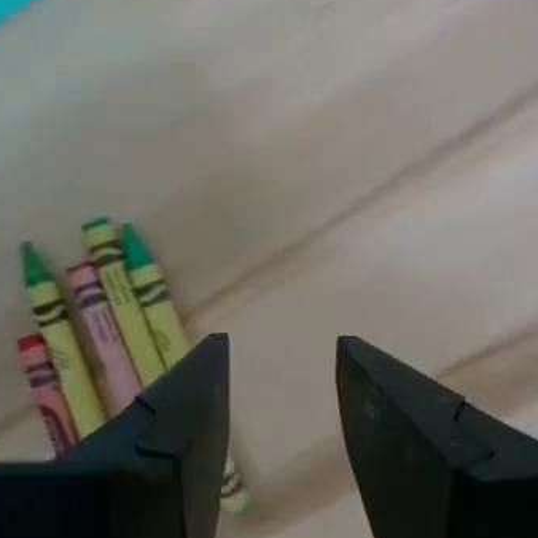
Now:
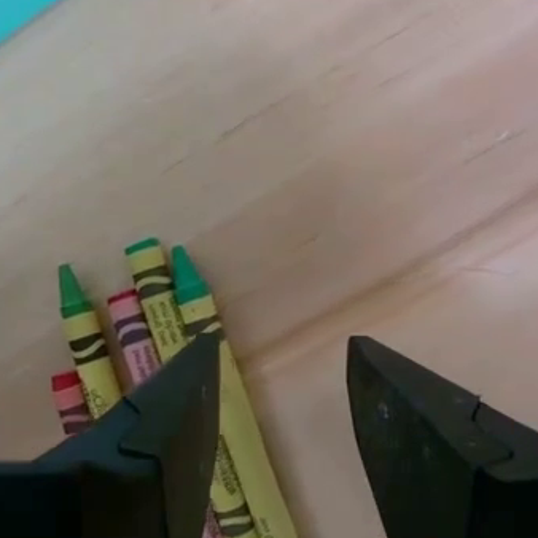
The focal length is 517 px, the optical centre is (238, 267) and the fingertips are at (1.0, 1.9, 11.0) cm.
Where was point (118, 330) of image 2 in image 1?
[77, 295]
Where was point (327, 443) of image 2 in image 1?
[251, 382]
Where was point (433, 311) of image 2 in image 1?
[327, 272]
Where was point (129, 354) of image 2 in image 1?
[88, 315]
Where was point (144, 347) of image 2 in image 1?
[101, 308]
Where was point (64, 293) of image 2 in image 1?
[26, 267]
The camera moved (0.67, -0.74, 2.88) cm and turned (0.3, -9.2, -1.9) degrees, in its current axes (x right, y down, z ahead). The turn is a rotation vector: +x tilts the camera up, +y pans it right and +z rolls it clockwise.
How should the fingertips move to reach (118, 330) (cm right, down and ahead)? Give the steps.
In image 1: (77, 295)
Lens distortion: small
Corrected for the turn = (77, 295) rotated by (-0.3, 9.2, 1.9) degrees = (164, 293)
Shift in x = 164 - 118 = 46 px
Pixels from centre = 164 - 238 = -74 px
Depth = (focal length * move right - pixels from centre * move ahead) / shift = (517 * 0.67 - (-74) * 2.88) / 46 = (346.39 - (-213.12)) / 46 = 559.51 / 46 = 12.2 cm
Right of the camera = (x - centre x) * depth / focal length = (118 - 238) * 12.2 / 517 = -2.8 cm
Down from the camera = (y - centre y) * depth / focal length = (330 - 267) * 12.2 / 517 = 1.5 cm
Offset = (right, down, depth) - fingertips = (-2.8, 1.5, 12.2) - (1.0, 1.9, 11.0) = (-3.8, -0.4, 1.2) cm
Between the fingers? maybe
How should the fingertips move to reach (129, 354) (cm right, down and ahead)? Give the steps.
In image 1: (88, 315)
Lens distortion: small
Corrected for the turn = (88, 315) rotated by (-0.3, 9.2, 1.9) degrees = (173, 313)
Shift in x = 173 - 129 = 44 px
Pixels from centre = 173 - 238 = -65 px
Depth = (focal length * move right - pixels from centre * move ahead) / shift = (517 * 0.67 - (-65) * 2.88) / 44 = (346.39 - (-187.2)) / 44 = 533.59 / 44 = 12.1 cm
Right of the camera = (x - centre x) * depth / focal length = (129 - 238) * 12.1 / 517 = -2.6 cm
Down from the camera = (y - centre y) * depth / focal length = (354 - 267) * 12.1 / 517 = 2.0 cm
Offset = (right, down, depth) - fingertips = (-2.6, 2.0, 12.1) - (1.0, 1.9, 11.0) = (-3.6, 0.1, 1.1) cm
Between the fingers? maybe
